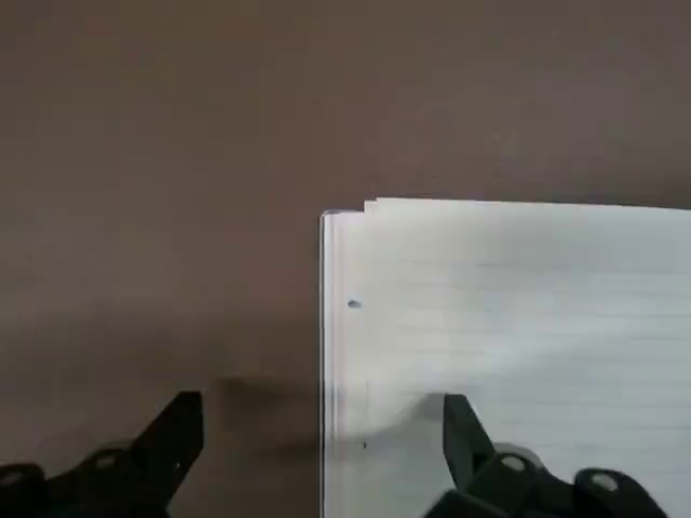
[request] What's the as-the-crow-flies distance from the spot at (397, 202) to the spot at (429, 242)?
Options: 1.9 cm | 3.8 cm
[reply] 1.9 cm
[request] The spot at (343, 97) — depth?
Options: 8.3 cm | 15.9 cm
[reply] 15.9 cm
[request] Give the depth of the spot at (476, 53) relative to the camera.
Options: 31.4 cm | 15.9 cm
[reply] 15.9 cm
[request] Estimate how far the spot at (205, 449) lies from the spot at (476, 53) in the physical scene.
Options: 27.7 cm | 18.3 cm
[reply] 18.3 cm
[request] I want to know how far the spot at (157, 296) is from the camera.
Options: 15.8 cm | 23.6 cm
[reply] 15.8 cm
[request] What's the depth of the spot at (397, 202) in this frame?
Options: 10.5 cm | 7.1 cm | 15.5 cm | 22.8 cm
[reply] 15.5 cm
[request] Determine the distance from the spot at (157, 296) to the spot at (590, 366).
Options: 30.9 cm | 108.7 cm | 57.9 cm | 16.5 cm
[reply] 16.5 cm
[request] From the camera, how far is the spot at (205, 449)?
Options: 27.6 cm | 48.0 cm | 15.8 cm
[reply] 15.8 cm
